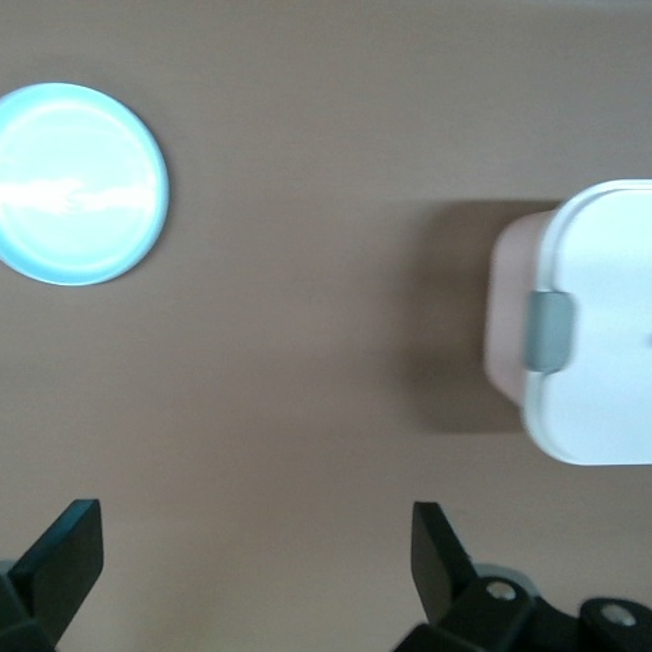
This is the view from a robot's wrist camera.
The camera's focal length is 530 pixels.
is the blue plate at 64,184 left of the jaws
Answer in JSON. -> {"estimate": true}
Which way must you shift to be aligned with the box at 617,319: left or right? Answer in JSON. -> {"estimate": "right"}
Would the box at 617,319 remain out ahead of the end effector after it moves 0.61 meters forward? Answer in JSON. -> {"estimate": false}
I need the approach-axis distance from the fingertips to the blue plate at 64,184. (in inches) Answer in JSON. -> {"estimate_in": 14.0}
